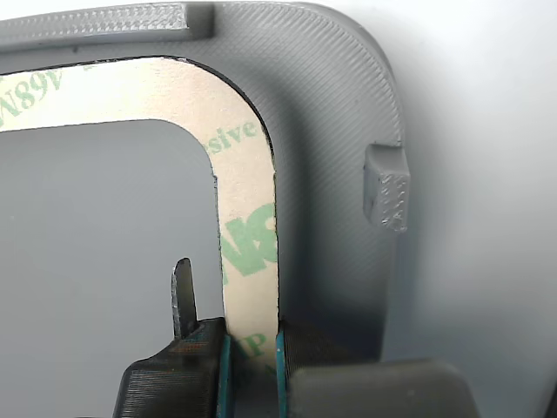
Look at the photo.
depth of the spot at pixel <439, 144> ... 182 millimetres
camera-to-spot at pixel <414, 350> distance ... 210 millimetres
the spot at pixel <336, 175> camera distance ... 136 millimetres
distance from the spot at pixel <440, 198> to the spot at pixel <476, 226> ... 16 millimetres
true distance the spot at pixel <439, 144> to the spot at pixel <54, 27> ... 121 millimetres
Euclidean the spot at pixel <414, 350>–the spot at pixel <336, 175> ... 100 millimetres
